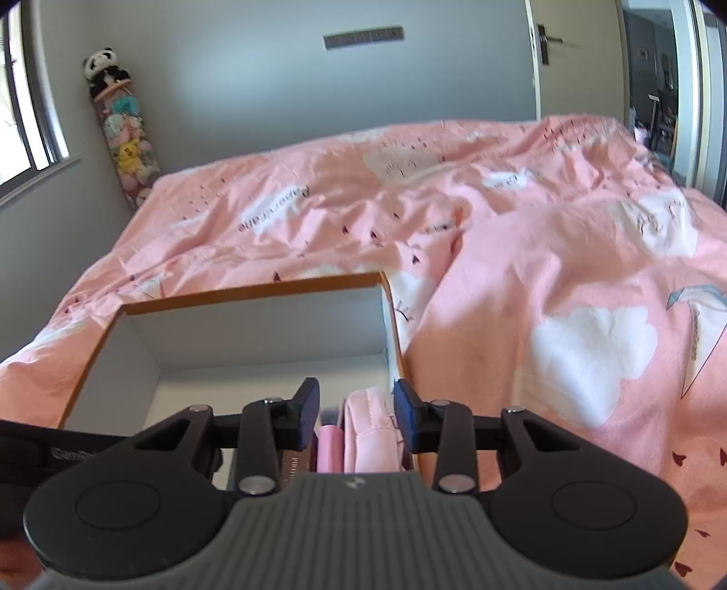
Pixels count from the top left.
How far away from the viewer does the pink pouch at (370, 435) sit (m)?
0.220 m.

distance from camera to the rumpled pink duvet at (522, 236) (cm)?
35.7 cm.

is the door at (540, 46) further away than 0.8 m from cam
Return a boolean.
True

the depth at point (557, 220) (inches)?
14.8 in.

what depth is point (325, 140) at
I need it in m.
1.046 m.

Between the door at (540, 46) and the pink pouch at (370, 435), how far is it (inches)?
83.3 in.

